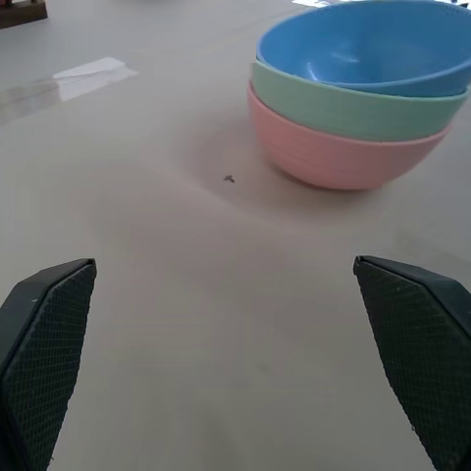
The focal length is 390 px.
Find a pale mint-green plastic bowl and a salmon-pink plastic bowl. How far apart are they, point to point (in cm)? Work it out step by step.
Pale mint-green plastic bowl: pixel (350, 107), depth ~ 20.0 cm
Salmon-pink plastic bowl: pixel (336, 156), depth ~ 22.3 cm
Difference across the image ~ 2.1 cm
Depth difference = 22.3 - 20.0 = 2.3 cm
Distance = sqrt(difference across the image**2 + depth difference**2) = sqrt(2.1**2 + 2.3**2) = 3.1 cm
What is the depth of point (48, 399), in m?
0.070
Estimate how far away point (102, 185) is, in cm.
26.1
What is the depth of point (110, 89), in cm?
37.1
